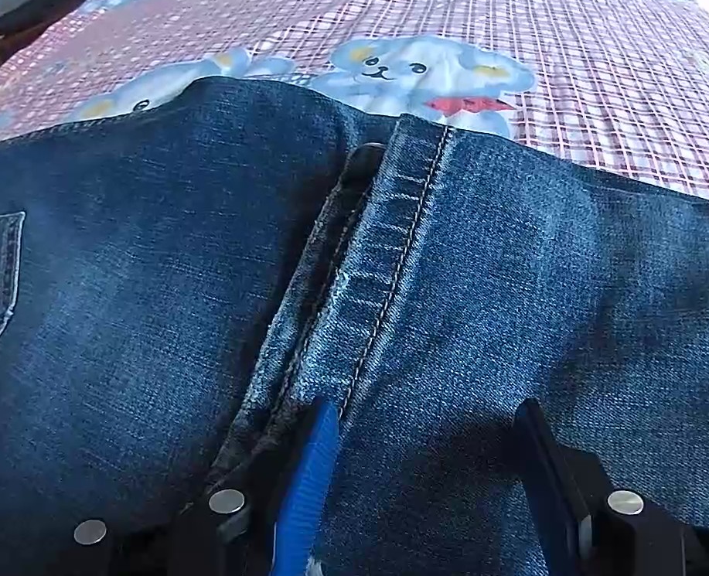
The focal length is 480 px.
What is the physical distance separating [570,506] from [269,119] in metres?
0.187

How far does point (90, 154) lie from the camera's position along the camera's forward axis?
21.8 centimetres

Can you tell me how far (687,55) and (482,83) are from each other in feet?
0.660

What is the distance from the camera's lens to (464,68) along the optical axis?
0.825 feet

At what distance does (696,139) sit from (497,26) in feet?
0.534

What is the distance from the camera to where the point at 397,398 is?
0.122 meters

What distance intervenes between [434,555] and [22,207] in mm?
249

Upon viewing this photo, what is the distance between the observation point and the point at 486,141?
0.524 feet

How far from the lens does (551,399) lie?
11.5 centimetres

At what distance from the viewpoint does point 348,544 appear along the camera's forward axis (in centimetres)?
10.4

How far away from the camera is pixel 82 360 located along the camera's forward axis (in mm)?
152

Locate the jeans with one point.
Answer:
(619, 305)

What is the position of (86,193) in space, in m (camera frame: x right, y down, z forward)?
(-0.132, -0.045, 0.204)

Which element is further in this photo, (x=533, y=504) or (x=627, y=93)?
(x=627, y=93)

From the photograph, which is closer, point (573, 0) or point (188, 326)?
point (188, 326)

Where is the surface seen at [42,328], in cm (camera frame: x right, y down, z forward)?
(-12.7, 1.5, 16.2)

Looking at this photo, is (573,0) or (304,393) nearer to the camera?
(304,393)

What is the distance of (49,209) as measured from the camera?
0.203m
